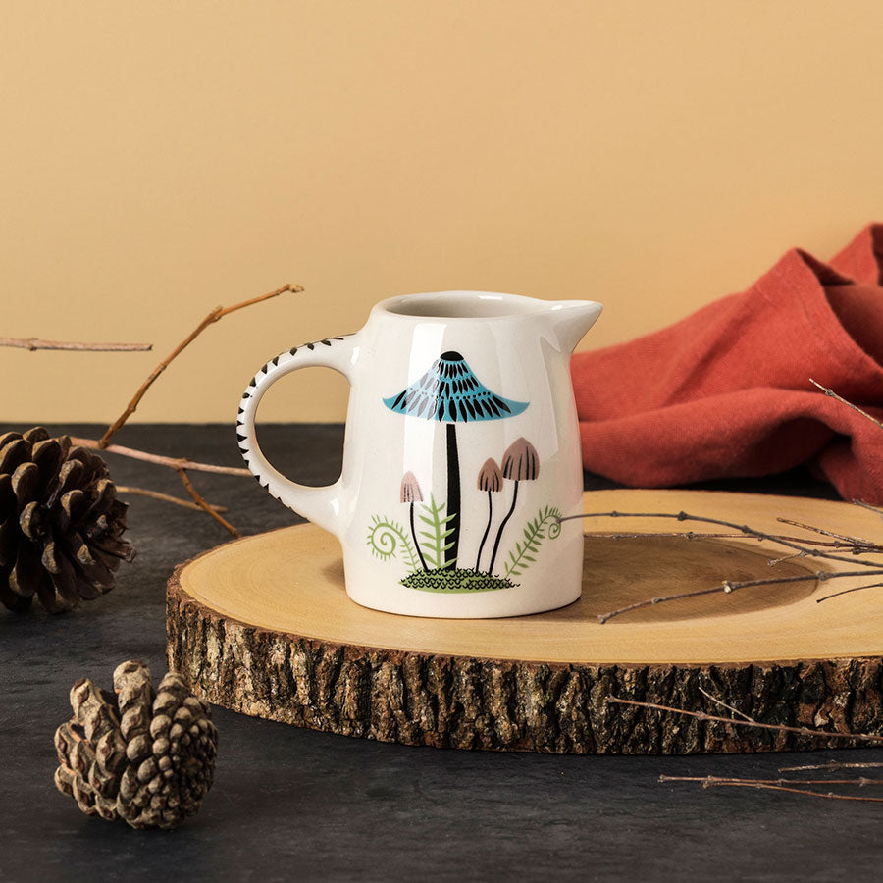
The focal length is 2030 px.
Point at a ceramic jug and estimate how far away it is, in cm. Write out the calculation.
Position in the image: (449, 453)
Edge pixels: (438, 294), (458, 615)
Apparent size = sqrt((458 - 438)**2 + (615 - 294)**2) = 322 px
Actual size ~ 10.3 cm
Distance = focal length * actual size / apparent size = 2030 * 10.3 / 322 = 64.9 cm
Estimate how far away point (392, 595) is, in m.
0.653
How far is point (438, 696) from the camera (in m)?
0.610
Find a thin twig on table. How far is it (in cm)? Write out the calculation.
Position in the image: (179, 348)
Edge pixels: (98, 442), (288, 284)
Apparent size = sqrt((288 - 98)**2 + (442 - 284)**2) = 247 px
Actual size ~ 9.4 cm
Distance = focal length * actual size / apparent size = 2030 * 9.4 / 247 = 77.3 cm
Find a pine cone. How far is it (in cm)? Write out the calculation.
Position in the image: (137, 750)
Edge pixels: (67, 722), (212, 777)
Apparent size = sqrt((212 - 67)**2 + (777 - 722)**2) = 155 px
Actual size ~ 4.3 cm
Distance = focal length * actual size / apparent size = 2030 * 4.3 / 155 = 56.3 cm
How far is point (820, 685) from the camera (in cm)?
60.6
